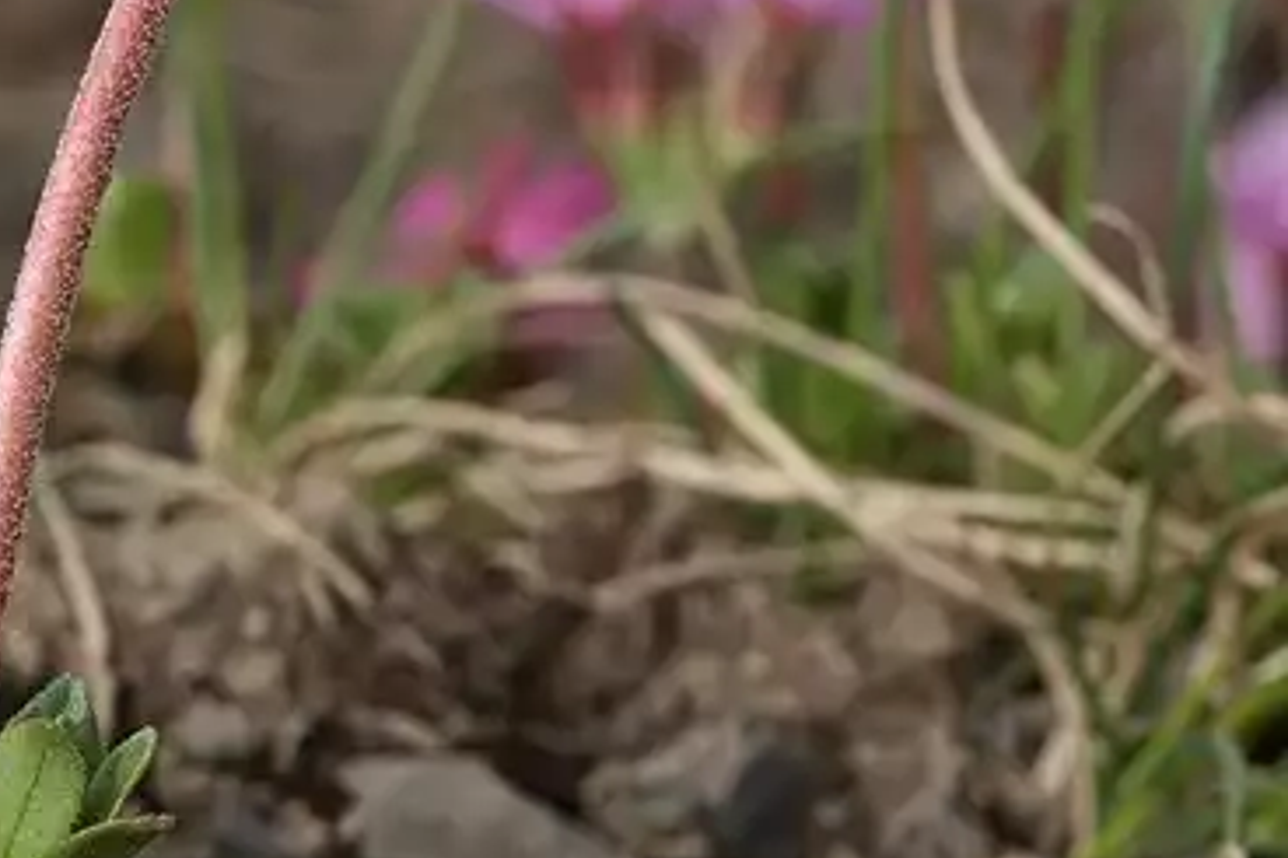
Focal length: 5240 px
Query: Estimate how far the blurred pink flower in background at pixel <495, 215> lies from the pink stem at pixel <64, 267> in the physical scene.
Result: 0.095 m
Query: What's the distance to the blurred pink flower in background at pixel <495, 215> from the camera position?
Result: 0.244 m
